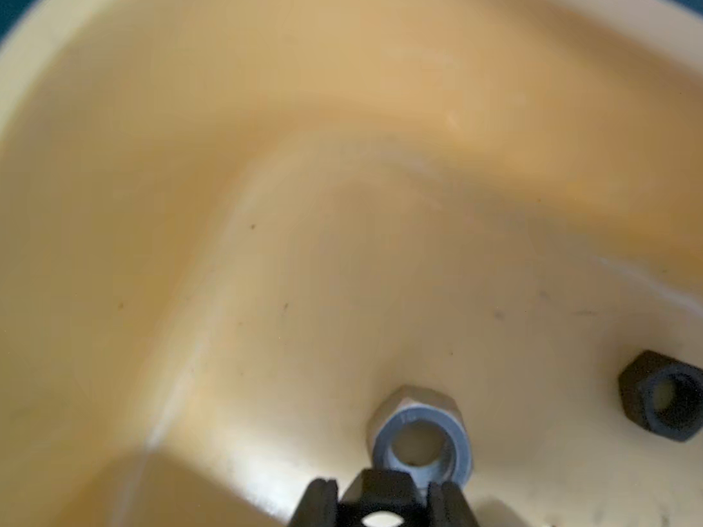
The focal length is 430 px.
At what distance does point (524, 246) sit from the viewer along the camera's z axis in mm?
116

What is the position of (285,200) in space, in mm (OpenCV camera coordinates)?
(-17, -16, 115)

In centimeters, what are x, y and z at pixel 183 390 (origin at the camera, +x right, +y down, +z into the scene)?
(-4.4, 3.1, 11.7)

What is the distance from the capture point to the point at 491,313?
4.60 inches

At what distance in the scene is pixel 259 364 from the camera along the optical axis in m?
0.117

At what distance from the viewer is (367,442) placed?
0.115 m

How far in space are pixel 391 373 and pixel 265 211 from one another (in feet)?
0.173

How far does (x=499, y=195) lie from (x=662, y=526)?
3.75 inches

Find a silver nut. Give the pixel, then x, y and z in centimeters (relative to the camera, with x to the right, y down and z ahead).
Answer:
[423,442], at (1.9, 4.4, 11.4)

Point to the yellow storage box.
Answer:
(23, 165)

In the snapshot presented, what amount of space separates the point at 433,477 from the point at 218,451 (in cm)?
5.7

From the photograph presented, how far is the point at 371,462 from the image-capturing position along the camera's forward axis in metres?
0.112

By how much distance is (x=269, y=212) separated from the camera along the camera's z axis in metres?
0.115

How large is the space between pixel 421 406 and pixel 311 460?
1.33 inches

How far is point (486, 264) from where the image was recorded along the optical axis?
11.6cm

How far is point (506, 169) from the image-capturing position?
10.7 centimetres
